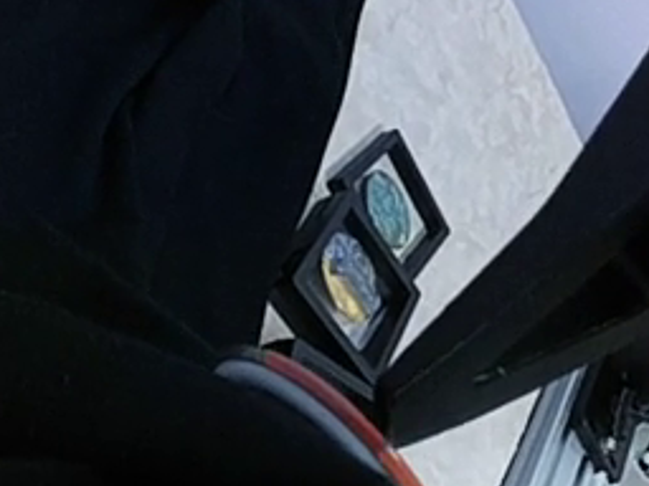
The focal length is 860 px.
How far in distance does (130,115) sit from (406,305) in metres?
0.17

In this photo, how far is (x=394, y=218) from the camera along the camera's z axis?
46.9 centimetres

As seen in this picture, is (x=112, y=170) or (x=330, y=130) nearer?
(x=112, y=170)

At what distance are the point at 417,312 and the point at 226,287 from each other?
143mm

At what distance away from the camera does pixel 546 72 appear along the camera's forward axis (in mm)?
699

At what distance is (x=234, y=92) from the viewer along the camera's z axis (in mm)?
385

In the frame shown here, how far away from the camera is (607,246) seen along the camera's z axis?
0.399 feet

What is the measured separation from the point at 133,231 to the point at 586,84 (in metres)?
0.54

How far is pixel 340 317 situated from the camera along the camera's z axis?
404mm

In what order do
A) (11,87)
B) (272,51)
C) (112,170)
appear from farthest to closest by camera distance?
1. (272,51)
2. (112,170)
3. (11,87)

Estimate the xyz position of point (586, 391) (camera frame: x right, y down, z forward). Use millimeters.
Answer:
(180, 104, 592)

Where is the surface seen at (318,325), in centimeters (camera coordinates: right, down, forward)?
(-0.3, 3.6, 39.0)

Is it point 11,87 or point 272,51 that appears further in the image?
point 272,51

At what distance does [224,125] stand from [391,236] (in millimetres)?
124

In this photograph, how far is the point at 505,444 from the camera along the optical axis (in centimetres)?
51.1

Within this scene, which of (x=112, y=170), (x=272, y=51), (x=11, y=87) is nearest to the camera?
(x=11, y=87)

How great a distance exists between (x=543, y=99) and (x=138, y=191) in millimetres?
438

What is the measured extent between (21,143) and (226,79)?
10.8 cm

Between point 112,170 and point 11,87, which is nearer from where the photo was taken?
point 11,87

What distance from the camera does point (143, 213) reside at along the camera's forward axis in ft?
1.09

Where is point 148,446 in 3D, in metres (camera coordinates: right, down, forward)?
(-0.026, 0.029, 0.125)

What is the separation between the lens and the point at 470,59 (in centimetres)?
60.0

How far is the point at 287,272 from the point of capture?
0.39 meters
